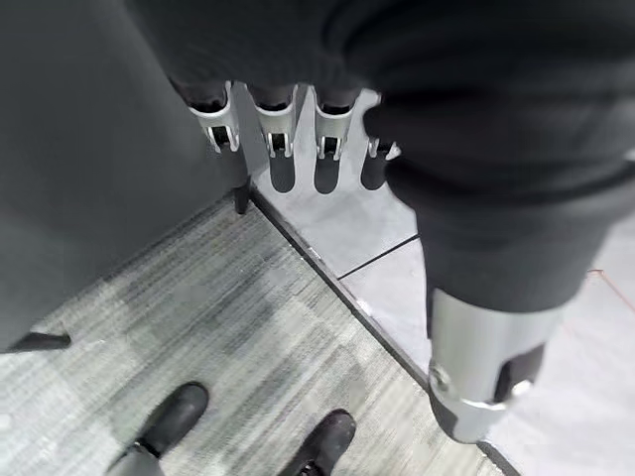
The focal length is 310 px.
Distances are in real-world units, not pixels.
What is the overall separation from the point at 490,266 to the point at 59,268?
0.300 m

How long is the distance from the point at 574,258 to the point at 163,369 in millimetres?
627

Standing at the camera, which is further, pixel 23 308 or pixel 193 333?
pixel 193 333

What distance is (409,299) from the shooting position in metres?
0.528

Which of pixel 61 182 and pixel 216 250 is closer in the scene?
pixel 61 182

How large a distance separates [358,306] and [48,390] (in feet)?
1.834

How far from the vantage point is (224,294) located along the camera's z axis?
61.3cm

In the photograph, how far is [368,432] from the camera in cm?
61.6

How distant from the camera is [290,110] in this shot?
137 mm

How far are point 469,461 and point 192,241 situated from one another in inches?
28.47

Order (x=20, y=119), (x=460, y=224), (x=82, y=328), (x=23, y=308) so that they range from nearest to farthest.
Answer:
(x=460, y=224) → (x=20, y=119) → (x=23, y=308) → (x=82, y=328)

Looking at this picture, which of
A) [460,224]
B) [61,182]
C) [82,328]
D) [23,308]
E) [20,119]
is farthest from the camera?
[82,328]

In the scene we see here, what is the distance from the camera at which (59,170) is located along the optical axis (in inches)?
6.84

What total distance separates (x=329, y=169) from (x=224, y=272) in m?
0.512

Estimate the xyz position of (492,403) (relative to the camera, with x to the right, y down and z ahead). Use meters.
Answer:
(0.051, 0.044, 0.094)

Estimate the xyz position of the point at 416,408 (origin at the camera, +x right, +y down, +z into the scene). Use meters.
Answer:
(0.191, 0.315, 0.651)

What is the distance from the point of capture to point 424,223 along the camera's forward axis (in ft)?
0.240

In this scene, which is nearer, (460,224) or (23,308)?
(460,224)

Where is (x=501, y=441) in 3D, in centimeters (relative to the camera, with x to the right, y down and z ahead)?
(35.2, 36.8, 62.3)

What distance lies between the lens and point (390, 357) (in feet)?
2.185

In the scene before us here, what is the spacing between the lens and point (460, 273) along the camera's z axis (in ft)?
0.242

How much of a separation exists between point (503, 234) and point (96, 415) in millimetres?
663

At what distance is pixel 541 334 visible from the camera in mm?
77
